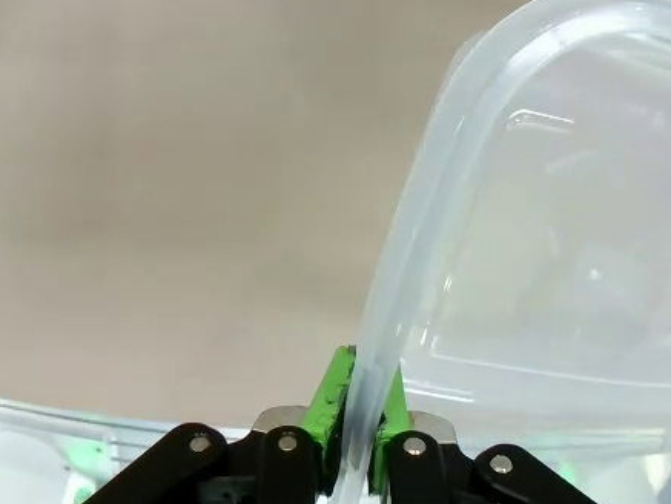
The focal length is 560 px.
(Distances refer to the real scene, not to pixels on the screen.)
What is the direct line distance between point (645, 189) and point (106, 96)? Roughly is fine. Answer in a sentence.
=> Taking depth into account, point (645, 189) and point (106, 96) are 29 centimetres apart.
What is the direct line distance between point (469, 308) and point (146, 395)? Roughly is fine. Answer in a sentence.
=> Taking depth into account, point (469, 308) and point (146, 395) are 28 centimetres apart.
What is the direct line distance between point (254, 29) and point (123, 36)? Roughly is fine. Answer in a sentence.
=> Taking depth into account, point (254, 29) and point (123, 36) are 8 centimetres apart.
